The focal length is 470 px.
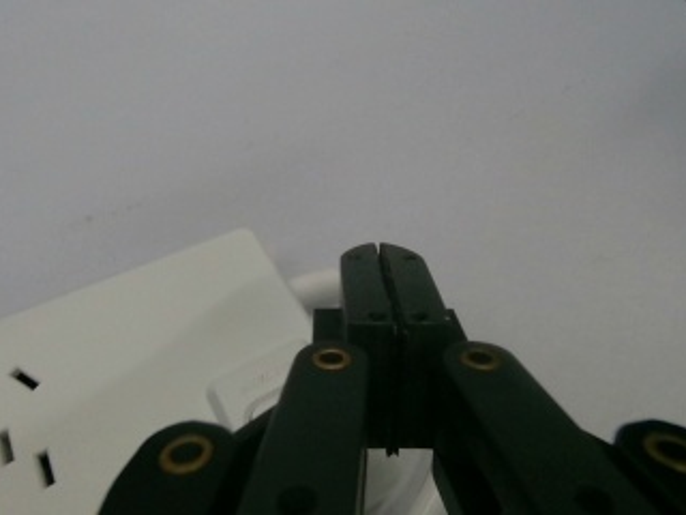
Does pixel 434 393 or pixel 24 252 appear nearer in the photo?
pixel 434 393

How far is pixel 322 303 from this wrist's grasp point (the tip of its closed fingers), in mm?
39

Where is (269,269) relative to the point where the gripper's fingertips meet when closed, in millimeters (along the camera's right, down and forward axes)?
(-29, -4, 24)

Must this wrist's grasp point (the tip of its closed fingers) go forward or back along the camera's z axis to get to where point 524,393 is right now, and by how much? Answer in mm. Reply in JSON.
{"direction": "back", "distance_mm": 48}

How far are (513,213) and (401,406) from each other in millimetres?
138

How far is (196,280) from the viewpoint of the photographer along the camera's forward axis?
13.2 cm

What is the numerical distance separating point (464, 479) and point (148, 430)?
7.4 centimetres

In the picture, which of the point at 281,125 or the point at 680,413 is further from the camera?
the point at 281,125

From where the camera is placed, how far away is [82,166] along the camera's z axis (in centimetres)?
18.4

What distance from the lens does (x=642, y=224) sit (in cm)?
20.4

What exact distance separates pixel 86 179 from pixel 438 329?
159 millimetres

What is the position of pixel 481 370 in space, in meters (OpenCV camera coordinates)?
(0.021, 0.017, 0.071)

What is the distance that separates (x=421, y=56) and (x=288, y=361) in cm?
20.7

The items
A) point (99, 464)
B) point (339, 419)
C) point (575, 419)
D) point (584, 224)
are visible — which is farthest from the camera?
point (584, 224)

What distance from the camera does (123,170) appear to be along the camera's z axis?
18.5 centimetres

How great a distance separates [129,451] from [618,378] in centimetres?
15.2

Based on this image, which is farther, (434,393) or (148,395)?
(148,395)

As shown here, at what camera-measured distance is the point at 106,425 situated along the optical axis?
106 mm

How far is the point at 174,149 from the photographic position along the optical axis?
0.643 ft

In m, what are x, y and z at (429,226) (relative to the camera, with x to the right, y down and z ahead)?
(0.035, -0.012, 0.188)

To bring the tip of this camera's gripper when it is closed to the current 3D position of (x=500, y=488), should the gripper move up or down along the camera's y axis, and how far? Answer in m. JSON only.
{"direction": "down", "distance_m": 0.020}

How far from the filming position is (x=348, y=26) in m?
0.271

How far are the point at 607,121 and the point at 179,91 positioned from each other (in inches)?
8.61

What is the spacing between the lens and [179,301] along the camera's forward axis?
0.419 feet

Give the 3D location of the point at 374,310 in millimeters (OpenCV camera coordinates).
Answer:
(6, 10, 89)

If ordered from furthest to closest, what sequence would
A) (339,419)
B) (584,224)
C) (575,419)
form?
1. (584,224)
2. (575,419)
3. (339,419)

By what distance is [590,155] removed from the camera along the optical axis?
0.747ft
